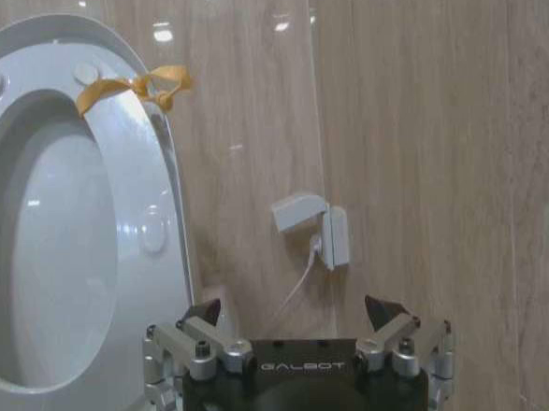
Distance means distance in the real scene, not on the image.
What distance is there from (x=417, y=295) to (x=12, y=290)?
0.58 m

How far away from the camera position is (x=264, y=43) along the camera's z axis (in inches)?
30.82

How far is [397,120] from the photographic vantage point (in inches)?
16.40

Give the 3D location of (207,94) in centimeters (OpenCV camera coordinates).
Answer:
(-16.7, -20.9, 77.4)

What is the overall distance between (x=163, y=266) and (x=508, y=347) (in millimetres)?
376

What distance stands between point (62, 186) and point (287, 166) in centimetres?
49.1

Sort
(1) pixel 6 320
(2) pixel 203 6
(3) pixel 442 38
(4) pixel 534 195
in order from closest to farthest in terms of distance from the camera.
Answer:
(4) pixel 534 195 < (3) pixel 442 38 < (1) pixel 6 320 < (2) pixel 203 6

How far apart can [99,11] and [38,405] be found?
0.65 metres

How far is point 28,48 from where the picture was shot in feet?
1.52

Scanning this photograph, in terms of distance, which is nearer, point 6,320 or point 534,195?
point 534,195

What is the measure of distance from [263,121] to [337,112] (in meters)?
0.21

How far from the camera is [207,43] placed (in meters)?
0.77

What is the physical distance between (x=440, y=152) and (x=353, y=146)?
256 mm

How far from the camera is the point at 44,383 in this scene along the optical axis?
0.44m

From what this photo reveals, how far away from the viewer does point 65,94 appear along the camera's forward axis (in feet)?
1.47

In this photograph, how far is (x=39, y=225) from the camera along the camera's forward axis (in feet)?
1.52

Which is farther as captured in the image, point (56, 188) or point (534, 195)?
point (56, 188)

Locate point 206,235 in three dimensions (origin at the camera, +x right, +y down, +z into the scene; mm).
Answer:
(-175, 59, 794)

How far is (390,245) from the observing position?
0.47 metres

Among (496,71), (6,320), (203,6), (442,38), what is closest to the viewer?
(496,71)

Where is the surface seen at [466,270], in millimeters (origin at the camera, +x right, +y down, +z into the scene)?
(199, 50, 306)

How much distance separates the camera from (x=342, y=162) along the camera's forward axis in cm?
64.9
